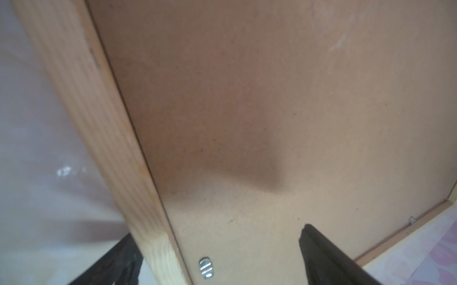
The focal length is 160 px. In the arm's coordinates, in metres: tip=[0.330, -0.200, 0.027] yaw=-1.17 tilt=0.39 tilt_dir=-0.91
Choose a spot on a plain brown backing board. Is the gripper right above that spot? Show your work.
Plain brown backing board: at (291, 104)
Spot straight below the gripper: (212, 214)
Error right in the picture ≈ 0.054 m
Error up in the picture ≈ 0.066 m
Picture right, in the arm's axes = (cos(yaw), sin(yaw)) = (cos(-1.17), sin(-1.17)) = (0.390, -0.921)
Picture up, in the arm's axes = (-sin(yaw), cos(yaw)) = (0.921, 0.390)
Move = error right × picture right + error up × picture up = 0.054 × (0.390, -0.921) + 0.066 × (0.921, 0.390) = (0.082, -0.024) m
New position = tip + move = (0.330, -0.200) + (0.082, -0.024) = (0.412, -0.224) m
Length of the move = √(0.082² + (-0.024)²) = 0.085 m
Lined up (within 0.02 m)? 0.085 ≥ 0.02, so no
